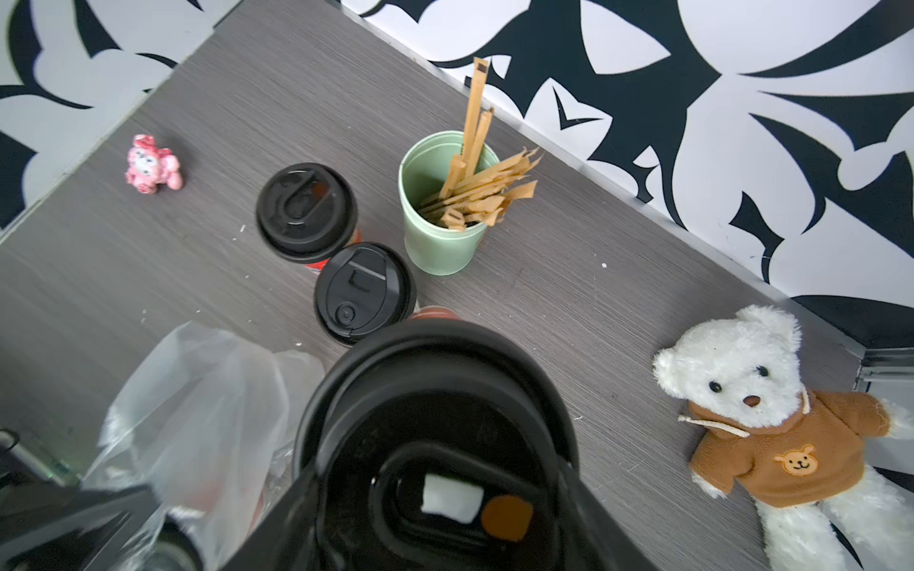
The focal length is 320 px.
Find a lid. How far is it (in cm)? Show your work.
Location: (306, 203)
Endpoints: (277, 173), (335, 251)
Apparent size = sqrt((335 - 277)^2 + (251 - 173)^2) = 97 px
Physical size: about 8.4 cm
Distance from the camera = focal length * physical size / apparent size = 320 * 8.4 / 97 = 27.7 cm
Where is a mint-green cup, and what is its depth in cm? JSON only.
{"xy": [439, 248], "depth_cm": 35.4}
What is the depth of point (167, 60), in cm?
54.5
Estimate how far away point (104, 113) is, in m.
0.512
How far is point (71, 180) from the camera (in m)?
0.457
